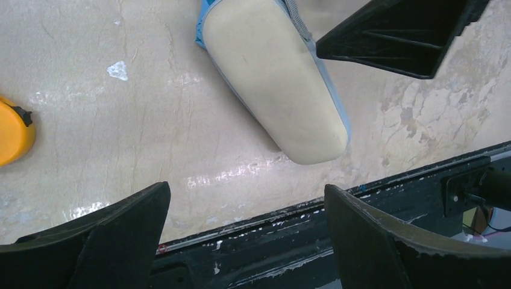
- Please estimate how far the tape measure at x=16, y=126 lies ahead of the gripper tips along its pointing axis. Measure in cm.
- 6.4 cm from the fingertips.
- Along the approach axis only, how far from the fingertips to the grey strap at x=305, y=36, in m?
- Close to 0.132 m.
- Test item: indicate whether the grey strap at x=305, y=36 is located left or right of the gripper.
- My answer: right.
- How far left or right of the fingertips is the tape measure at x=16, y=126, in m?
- About 0.182 m left, I think.
